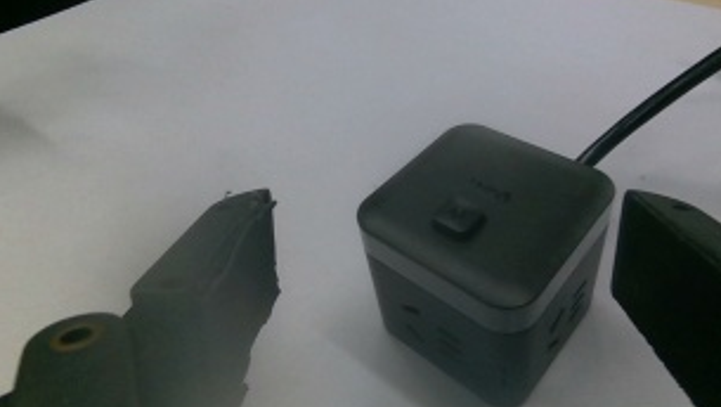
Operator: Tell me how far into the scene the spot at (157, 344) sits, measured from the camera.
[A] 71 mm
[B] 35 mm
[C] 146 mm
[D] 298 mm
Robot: [A] 71 mm
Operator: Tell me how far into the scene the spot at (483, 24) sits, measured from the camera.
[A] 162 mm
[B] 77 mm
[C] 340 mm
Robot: [C] 340 mm
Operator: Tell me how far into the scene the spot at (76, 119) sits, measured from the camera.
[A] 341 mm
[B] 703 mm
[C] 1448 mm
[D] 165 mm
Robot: [A] 341 mm
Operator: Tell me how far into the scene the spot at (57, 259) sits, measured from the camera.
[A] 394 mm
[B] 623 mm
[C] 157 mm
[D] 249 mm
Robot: [D] 249 mm
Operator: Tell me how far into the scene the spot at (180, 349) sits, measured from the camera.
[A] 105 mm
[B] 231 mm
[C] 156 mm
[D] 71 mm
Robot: [D] 71 mm
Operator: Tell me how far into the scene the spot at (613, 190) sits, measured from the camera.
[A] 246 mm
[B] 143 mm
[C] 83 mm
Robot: [B] 143 mm
